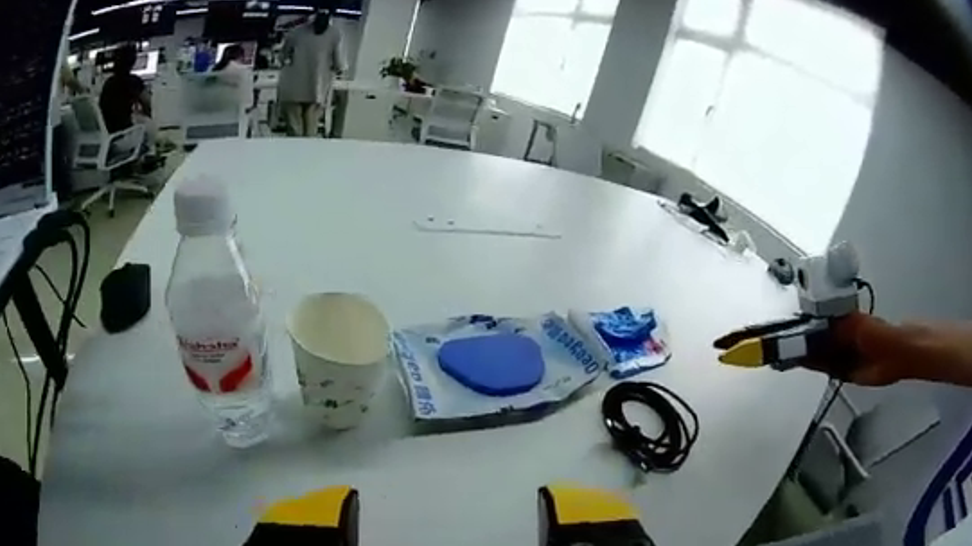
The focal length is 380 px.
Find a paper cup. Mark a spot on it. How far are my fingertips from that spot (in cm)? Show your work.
Where the fingertips would meet: at (442, 470), depth: about 12.4 cm
Paper cup: at (340, 334), depth: about 26.2 cm
Forward = object depth - fingertip depth = 26.2 - 12.4 = 13.8 cm
Right of the fingertips: about -7.5 cm
Down from the fingertips: about -4.3 cm
Straight-line distance = sqrt(forward^2 + right^2 + down^2) = sqrt(13.8^2 + (-7.5)^2 + (-4.3)^2) = 16.3 cm
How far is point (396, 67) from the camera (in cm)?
309.1
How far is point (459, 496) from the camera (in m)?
0.246
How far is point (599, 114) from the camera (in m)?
2.853
